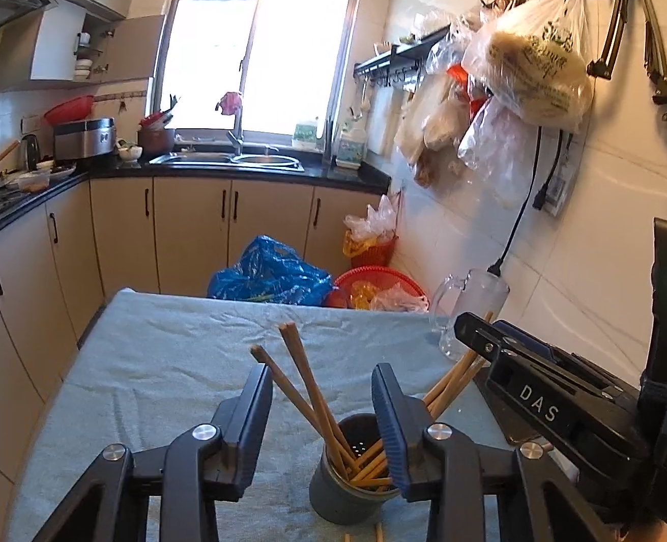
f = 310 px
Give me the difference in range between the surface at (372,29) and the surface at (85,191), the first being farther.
411mm
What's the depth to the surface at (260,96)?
1683mm
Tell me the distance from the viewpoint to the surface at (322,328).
528mm
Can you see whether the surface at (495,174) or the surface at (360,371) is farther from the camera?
the surface at (495,174)
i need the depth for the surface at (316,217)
1440mm
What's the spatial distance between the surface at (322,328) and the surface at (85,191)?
1352mm
